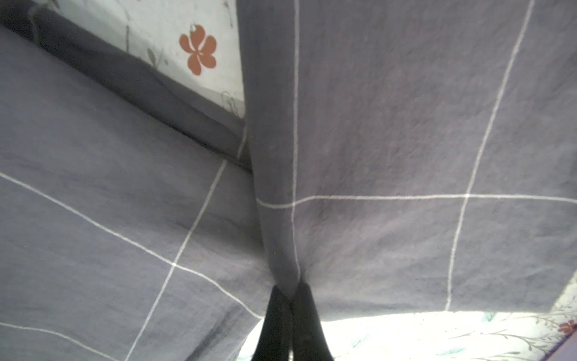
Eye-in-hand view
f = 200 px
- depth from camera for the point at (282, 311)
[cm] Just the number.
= 7.4
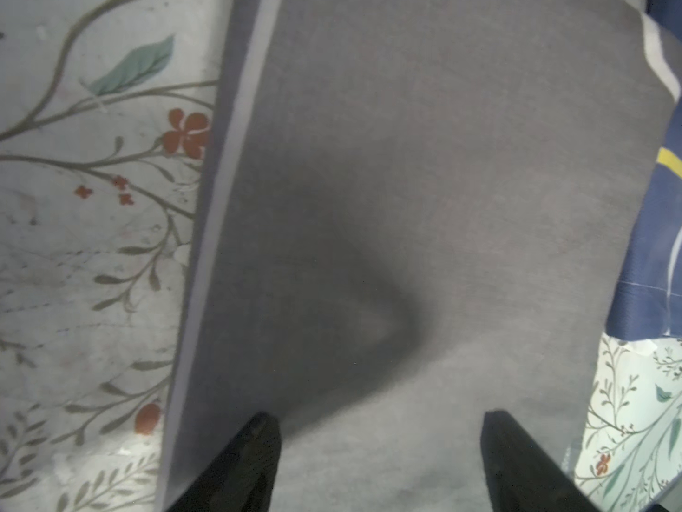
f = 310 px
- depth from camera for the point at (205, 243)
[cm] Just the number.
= 11.1
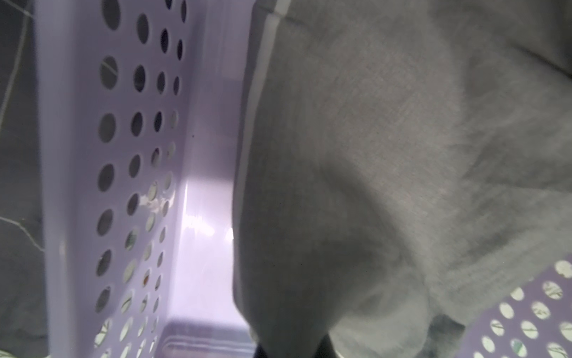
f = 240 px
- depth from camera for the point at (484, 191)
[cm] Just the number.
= 11.2
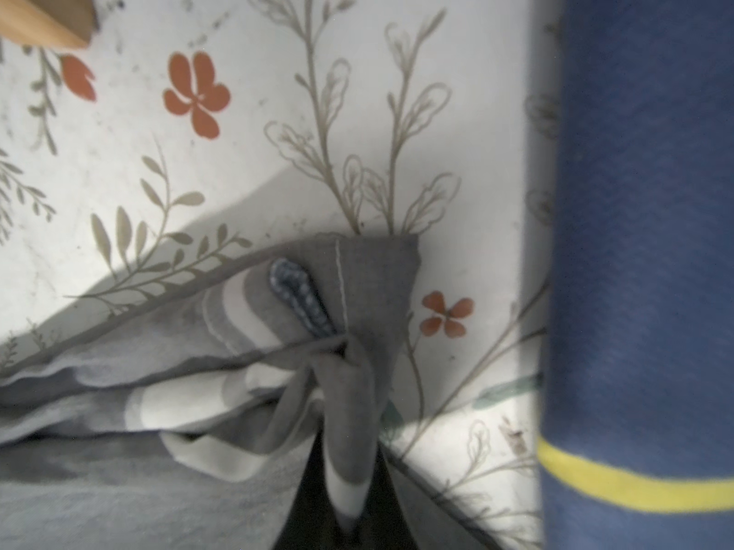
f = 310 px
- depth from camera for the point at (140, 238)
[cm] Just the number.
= 8.4
